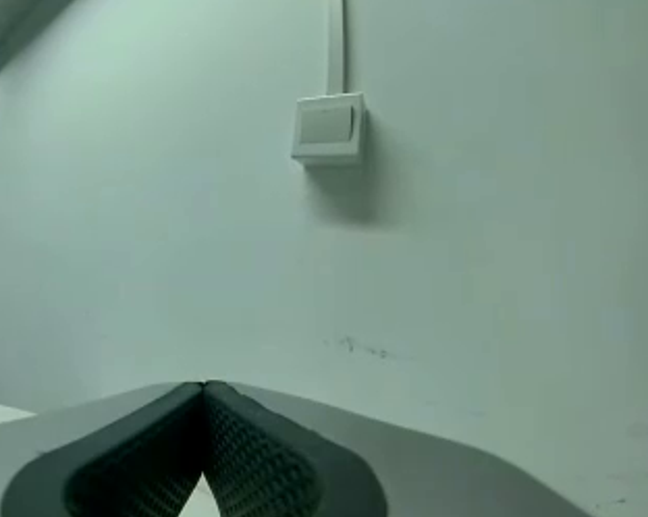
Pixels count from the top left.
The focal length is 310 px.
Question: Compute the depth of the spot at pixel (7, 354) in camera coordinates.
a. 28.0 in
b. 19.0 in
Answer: a.

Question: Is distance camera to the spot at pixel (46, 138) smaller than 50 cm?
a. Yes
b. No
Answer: b.

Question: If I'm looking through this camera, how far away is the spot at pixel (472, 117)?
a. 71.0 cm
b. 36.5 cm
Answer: b.

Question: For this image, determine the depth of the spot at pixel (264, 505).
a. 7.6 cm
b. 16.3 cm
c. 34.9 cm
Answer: a.

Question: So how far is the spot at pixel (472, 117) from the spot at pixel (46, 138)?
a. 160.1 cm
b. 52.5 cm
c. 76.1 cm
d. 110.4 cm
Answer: d.

